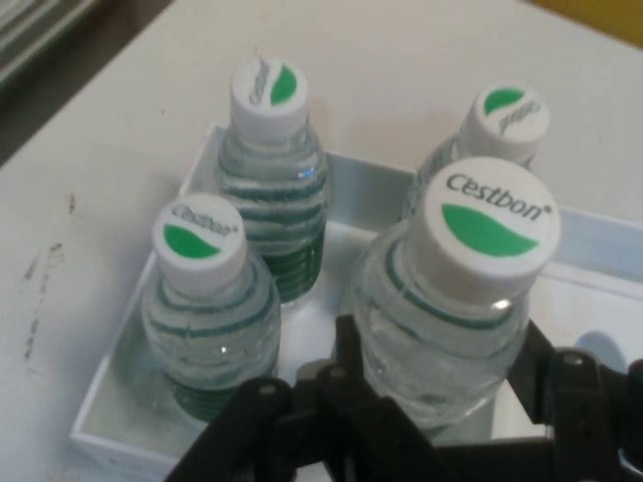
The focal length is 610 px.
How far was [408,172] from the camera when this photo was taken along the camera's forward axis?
0.374 meters

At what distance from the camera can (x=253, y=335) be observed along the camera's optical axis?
0.250 m

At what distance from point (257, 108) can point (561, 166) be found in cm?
32.8

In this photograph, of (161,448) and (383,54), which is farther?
(383,54)

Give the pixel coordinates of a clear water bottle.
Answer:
(485, 228)

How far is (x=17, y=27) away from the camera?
0.562 metres

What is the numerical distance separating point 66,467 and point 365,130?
1.034 ft

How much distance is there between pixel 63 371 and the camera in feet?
1.220

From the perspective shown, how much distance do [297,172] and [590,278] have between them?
0.605 ft

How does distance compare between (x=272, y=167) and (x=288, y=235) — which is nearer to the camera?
(x=272, y=167)

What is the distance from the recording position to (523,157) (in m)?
0.259

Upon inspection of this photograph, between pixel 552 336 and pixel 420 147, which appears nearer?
pixel 552 336

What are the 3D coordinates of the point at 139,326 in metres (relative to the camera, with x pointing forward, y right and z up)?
(0.324, -0.097, -0.046)

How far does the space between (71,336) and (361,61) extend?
321mm

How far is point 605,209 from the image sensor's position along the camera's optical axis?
0.469 meters

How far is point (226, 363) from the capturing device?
256 millimetres

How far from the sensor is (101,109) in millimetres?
476

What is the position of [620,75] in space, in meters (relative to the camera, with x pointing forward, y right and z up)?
(0.545, 0.265, 0.146)
